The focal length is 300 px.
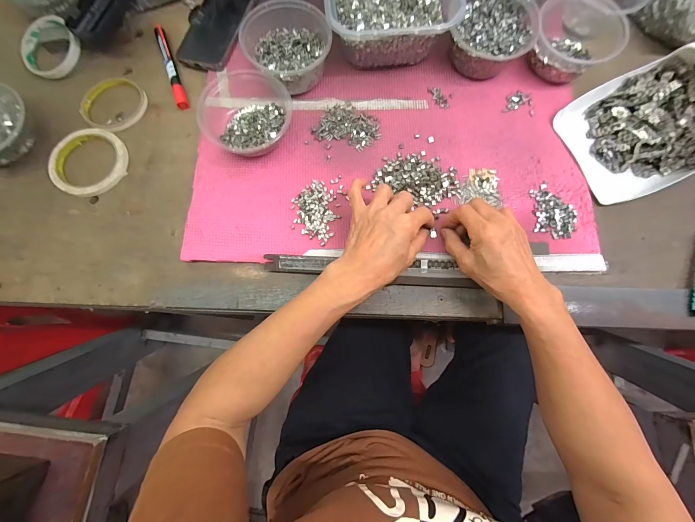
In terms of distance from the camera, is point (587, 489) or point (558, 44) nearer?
point (587, 489)

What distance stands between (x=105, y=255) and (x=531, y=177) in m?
0.564

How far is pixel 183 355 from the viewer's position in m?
1.043

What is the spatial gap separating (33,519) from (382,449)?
41.4 cm

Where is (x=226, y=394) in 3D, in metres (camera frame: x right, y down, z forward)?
(-0.116, 0.128, 0.290)

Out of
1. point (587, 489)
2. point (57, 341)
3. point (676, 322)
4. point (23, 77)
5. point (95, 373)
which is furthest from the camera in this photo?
point (57, 341)

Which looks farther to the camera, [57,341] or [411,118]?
[57,341]

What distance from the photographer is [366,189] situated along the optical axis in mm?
396

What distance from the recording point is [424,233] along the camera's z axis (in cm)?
36.3

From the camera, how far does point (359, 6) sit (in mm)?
397

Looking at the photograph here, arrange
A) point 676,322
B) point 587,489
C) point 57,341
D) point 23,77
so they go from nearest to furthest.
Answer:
1. point 587,489
2. point 676,322
3. point 23,77
4. point 57,341

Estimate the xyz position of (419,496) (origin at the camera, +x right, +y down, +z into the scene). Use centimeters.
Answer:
(7.0, 23.0, 29.4)

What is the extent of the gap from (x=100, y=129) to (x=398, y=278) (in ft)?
1.500

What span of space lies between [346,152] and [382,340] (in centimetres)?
34.9

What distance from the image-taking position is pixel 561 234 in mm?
382

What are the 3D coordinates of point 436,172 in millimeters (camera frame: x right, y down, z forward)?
(117, -117, 395)

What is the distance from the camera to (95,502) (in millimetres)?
378

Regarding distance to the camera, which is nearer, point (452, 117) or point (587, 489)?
point (587, 489)

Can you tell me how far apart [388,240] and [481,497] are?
402mm

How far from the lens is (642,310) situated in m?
0.364

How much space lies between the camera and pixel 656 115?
0.383 m

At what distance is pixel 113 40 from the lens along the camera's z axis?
1.481 ft

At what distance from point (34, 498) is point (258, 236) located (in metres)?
0.395
